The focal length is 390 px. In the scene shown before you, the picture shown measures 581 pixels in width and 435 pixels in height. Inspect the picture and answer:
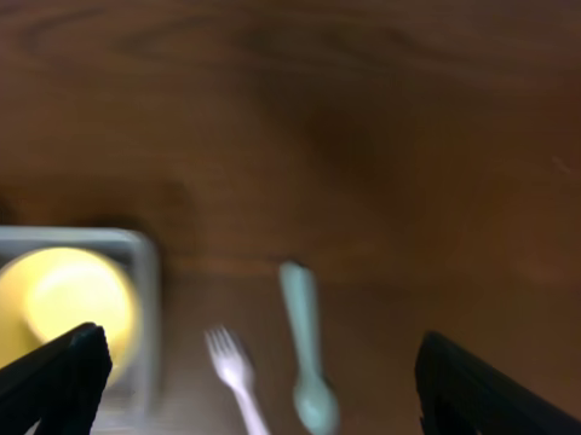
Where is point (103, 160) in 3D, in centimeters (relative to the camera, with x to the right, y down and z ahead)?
(-19.0, -5.8, 38.3)

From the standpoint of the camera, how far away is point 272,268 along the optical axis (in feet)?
1.294

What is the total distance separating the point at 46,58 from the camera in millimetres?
390

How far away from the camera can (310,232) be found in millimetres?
407

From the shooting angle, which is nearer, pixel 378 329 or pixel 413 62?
pixel 378 329

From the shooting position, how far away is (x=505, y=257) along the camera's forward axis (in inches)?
17.22

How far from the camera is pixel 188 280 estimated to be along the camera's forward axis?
37.9 centimetres

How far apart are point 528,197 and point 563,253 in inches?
2.74

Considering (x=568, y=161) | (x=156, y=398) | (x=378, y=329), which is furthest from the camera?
(x=568, y=161)

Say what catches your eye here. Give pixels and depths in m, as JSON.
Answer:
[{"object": "fork", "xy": [236, 373], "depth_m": 0.366}, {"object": "spoon", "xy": [305, 351], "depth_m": 0.385}]

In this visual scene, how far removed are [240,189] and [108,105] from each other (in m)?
0.163

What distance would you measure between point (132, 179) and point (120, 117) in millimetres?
68

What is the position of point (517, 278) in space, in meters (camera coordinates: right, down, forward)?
(0.239, 0.065, 0.435)

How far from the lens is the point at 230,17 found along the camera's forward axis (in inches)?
17.00

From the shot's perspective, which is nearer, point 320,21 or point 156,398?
point 156,398

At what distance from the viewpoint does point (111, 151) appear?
38.6 cm

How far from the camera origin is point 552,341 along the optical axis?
43.0cm

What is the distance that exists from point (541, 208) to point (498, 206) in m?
0.051
